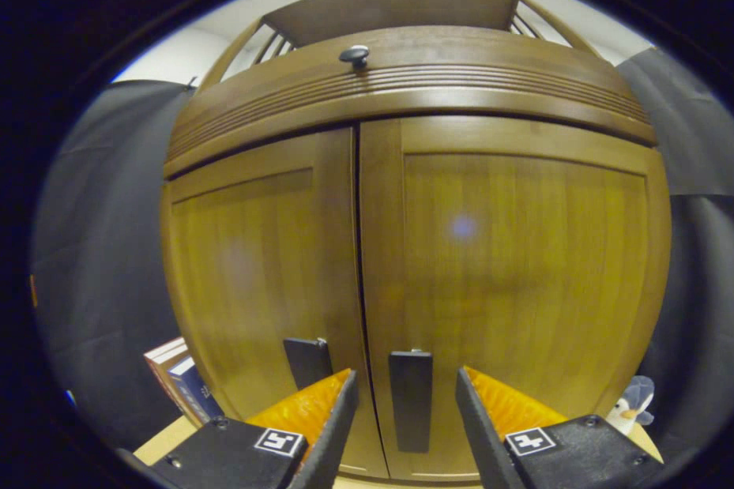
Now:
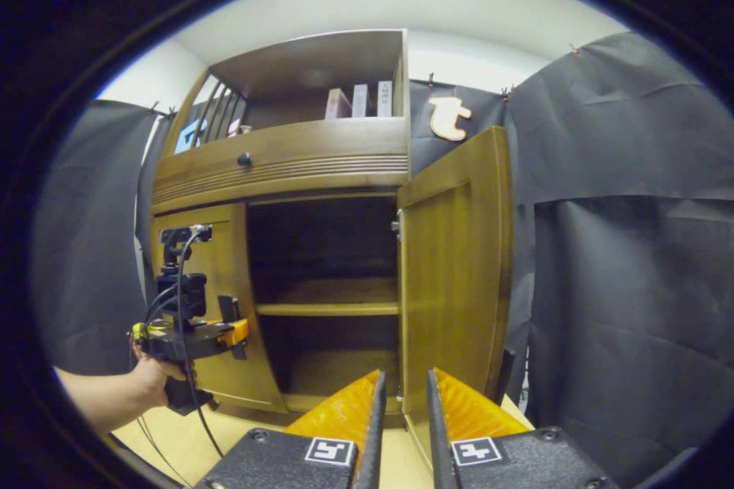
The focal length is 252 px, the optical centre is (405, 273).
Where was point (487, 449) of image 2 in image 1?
on the gripper
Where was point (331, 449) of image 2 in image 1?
on the gripper
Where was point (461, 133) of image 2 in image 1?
hidden
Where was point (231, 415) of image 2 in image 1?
hidden
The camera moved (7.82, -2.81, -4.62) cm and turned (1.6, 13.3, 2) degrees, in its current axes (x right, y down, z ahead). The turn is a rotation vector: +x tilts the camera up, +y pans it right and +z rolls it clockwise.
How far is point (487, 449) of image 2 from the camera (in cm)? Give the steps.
Match in image 1: it moves with the camera, so can't triangulate
Estimated depth ~ 5.9 cm
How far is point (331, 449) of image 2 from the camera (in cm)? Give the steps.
Match in image 1: it moves with the camera, so can't triangulate
Estimated depth ~ 6.2 cm
